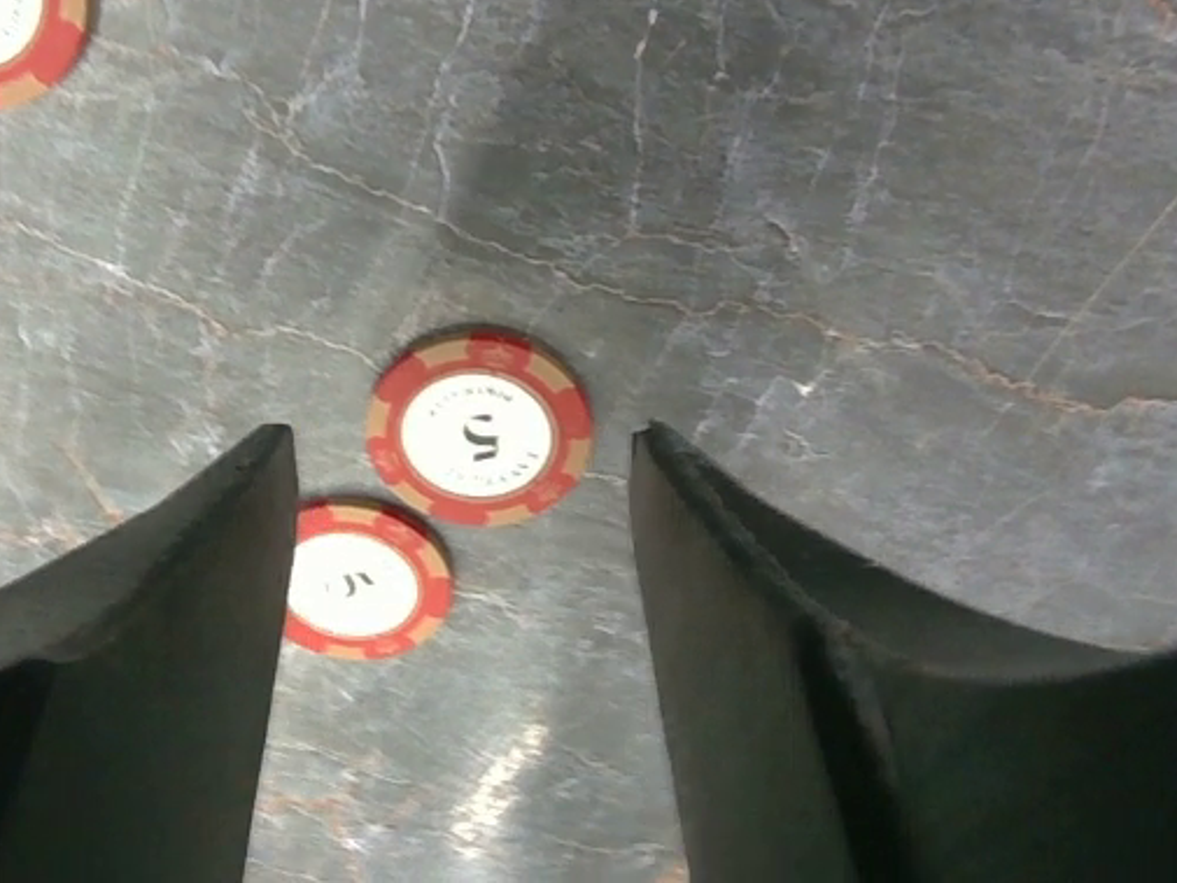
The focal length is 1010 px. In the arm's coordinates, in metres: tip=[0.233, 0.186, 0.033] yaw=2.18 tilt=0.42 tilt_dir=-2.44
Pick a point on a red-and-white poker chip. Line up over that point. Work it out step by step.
Red-and-white poker chip: at (371, 585)
Going straight down, the gripper lands at: (469, 361)
Offset right in the picture ≈ -0.018 m
Offset up in the picture ≈ -0.051 m
Picture right, in the arm's axes = (cos(yaw), sin(yaw)) = (cos(2.18), sin(2.18)) = (-0.572, 0.820)
Picture up, in the arm's axes = (-sin(yaw), cos(yaw)) = (-0.820, -0.572)
Move = offset right × picture right + offset up × picture up = -0.018 × (-0.572, 0.820) + (-0.051) × (-0.820, -0.572) = (0.052, 0.014) m
Target = tip + move = (0.233, 0.186) + (0.052, 0.014) = (0.285, 0.200) m
Distance to move = √(0.052² + 0.014²) = 0.054 m
Already lined up (within 0.02 m)? 0.054 ≥ 0.02, so no
